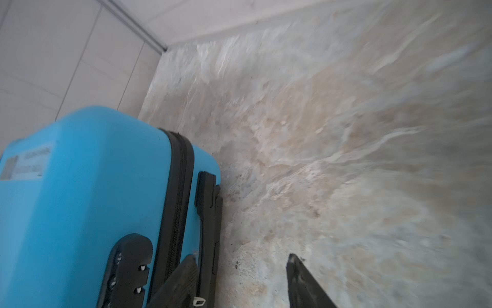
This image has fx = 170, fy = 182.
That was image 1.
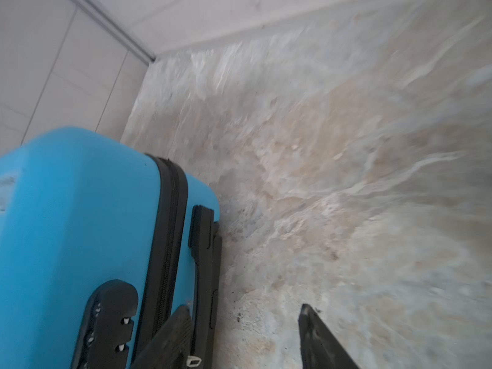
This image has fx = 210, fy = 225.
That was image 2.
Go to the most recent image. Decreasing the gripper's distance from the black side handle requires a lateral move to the left.
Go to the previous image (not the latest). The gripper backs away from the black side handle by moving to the right.
